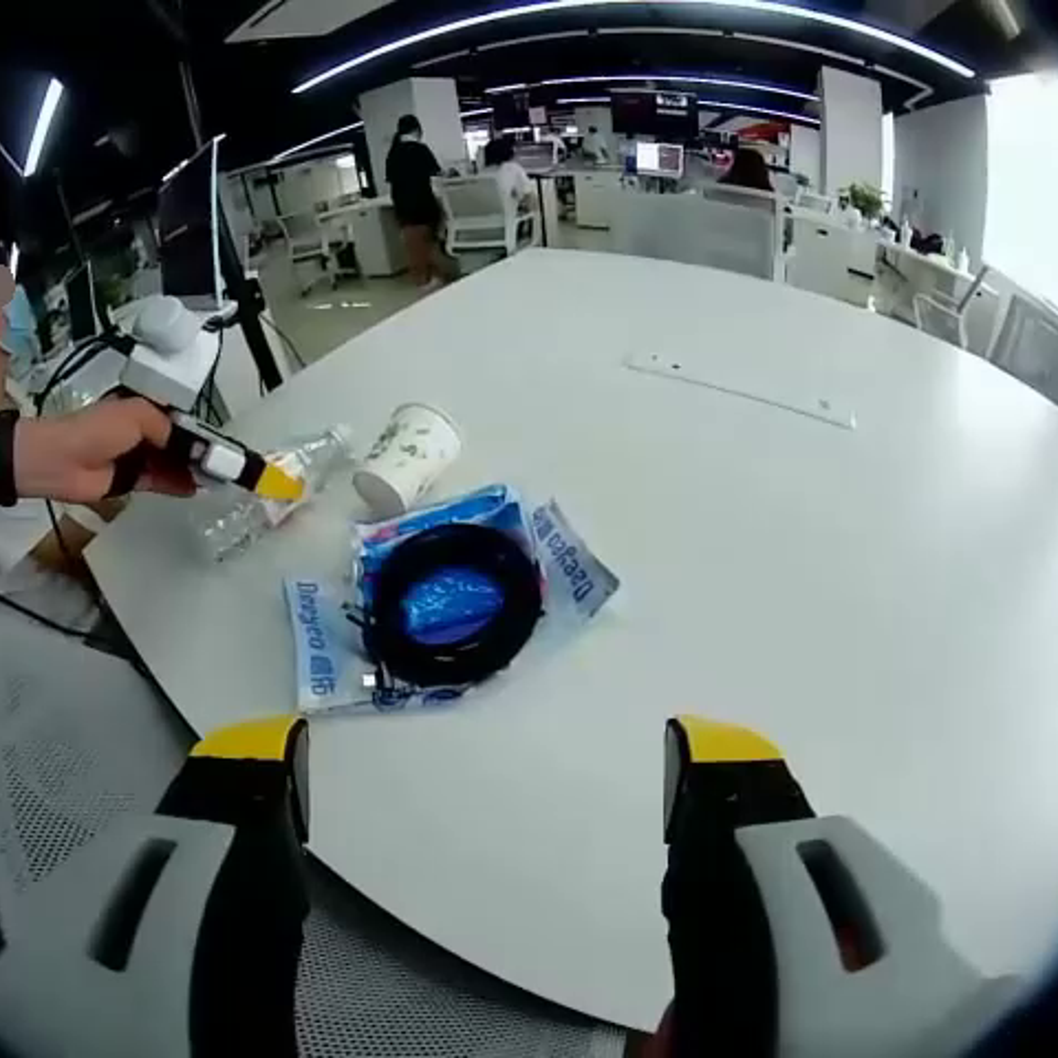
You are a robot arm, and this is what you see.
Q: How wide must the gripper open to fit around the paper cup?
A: about 0.055 m
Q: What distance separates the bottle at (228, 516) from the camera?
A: about 0.391 m
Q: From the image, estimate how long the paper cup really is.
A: about 0.096 m
